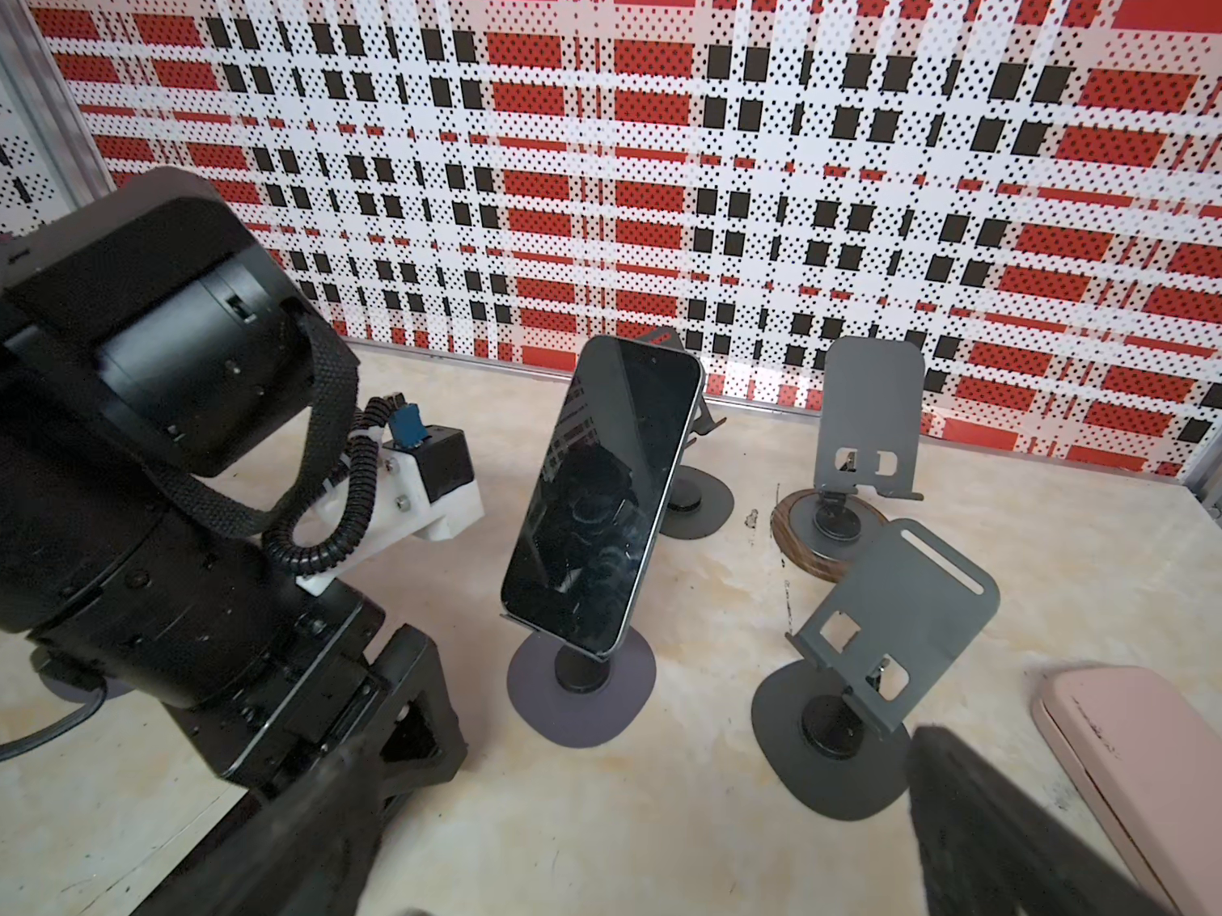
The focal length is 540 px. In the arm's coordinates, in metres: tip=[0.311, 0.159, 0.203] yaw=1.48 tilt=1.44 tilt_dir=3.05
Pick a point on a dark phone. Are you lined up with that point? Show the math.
Dark phone: at (606, 491)
Spot straight below the gripper: below the image
Error right in the image: about -0.014 m
Error up in the image: about 0.170 m
Image right, in the arm's axes = (cos(yaw), sin(yaw)) = (cos(1.48), sin(1.48)) = (0.091, 0.996)
Image up, in the arm's axes = (-sin(yaw), cos(yaw)) = (-0.996, 0.091)
Move = error right * image right + error up * image up = -0.014 * (0.091, 0.996) + 0.170 * (-0.996, 0.091) = (-0.171, 0.002) m
Goal = tip + move = (0.311, 0.159) + (-0.171, 0.002) = (0.140, 0.161) m
Distance to move = sqrt((-0.171)^2 + 0.002^2) = 0.171 m
Lined up (within 0.02 m)? 0.171 >= 0.02, so no
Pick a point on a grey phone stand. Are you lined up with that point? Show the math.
Grey phone stand: at (581, 692)
Spot straight below the gripper: below the image
Error right in the image: about -0.027 m
Error up in the image: about 0.141 m
Image right, in the arm's axes = (cos(yaw), sin(yaw)) = (cos(1.48), sin(1.48)) = (0.091, 0.996)
Image up, in the arm's axes = (-sin(yaw), cos(yaw)) = (-0.996, 0.091)
Move = error right * image right + error up * image up = -0.027 * (0.091, 0.996) + 0.141 * (-0.996, 0.091) = (-0.143, -0.014) m
Goal = tip + move = (0.311, 0.159) + (-0.143, -0.014) = (0.168, 0.145) m
Distance to move = sqrt((-0.143)^2 + (-0.014)^2) = 0.144 m
Lined up (within 0.02 m)? 0.144 >= 0.02, so no
